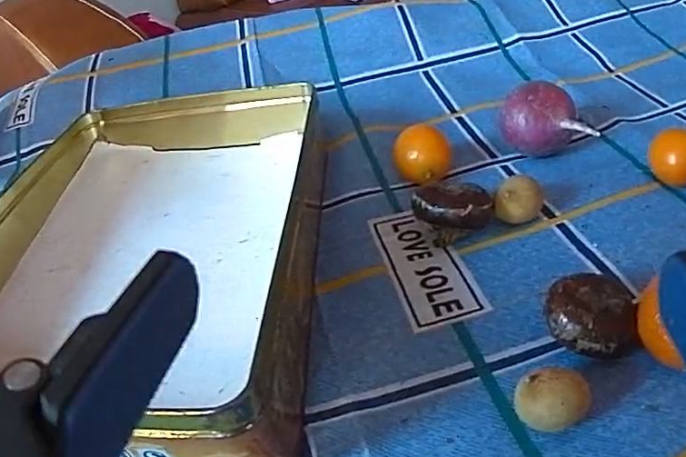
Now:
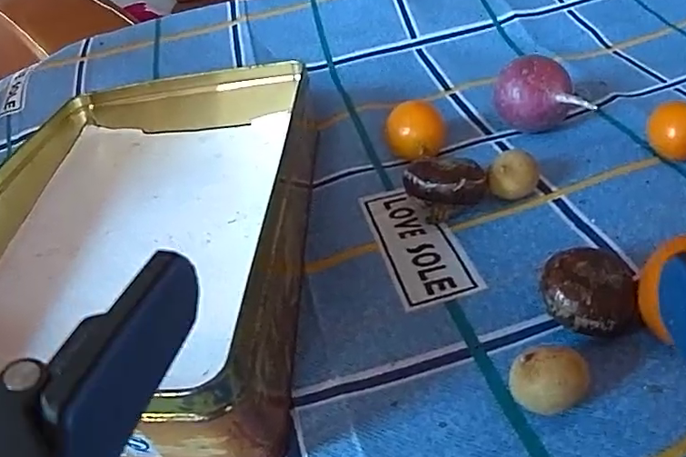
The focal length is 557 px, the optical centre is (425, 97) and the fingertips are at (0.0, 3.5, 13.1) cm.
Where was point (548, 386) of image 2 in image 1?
[551, 405]
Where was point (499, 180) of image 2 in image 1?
[504, 205]
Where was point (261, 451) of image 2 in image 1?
out of view
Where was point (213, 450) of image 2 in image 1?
out of view
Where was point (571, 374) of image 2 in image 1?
[573, 394]
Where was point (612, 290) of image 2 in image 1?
[613, 314]
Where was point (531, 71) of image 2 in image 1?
[537, 97]
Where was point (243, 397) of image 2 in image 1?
[263, 415]
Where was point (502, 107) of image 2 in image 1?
[507, 132]
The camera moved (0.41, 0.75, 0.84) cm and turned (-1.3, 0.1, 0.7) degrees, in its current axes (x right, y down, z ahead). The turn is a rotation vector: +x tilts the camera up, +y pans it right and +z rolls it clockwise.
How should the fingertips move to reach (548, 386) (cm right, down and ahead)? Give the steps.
Same point in image 1: (551, 405)
Lens distortion: too large to triangulate
Depth ~ 15.9 cm
Right of the camera ~ 3.9 cm
Down from the camera ~ 9.3 cm
Offset = (right, down, depth) - fingertips = (3.9, 9.3, 15.9) - (0.0, 3.5, 13.1) = (3.9, 5.8, 2.8) cm
Between the fingers? no
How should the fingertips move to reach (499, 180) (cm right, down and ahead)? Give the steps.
Same point in image 1: (504, 205)
Lens distortion: too large to triangulate
Depth ~ 28.1 cm
Right of the camera = (x - centre x) * depth / focal length = (499 - 425) * 28.1 / 557 = 3.7 cm
Down from the camera = (y - centre y) * depth / focal length = (180 - 97) * 28.1 / 557 = 4.2 cm
Offset = (right, down, depth) - fingertips = (3.7, 4.2, 28.1) - (0.0, 3.5, 13.1) = (3.7, 0.7, 15.0) cm
Between the fingers? no
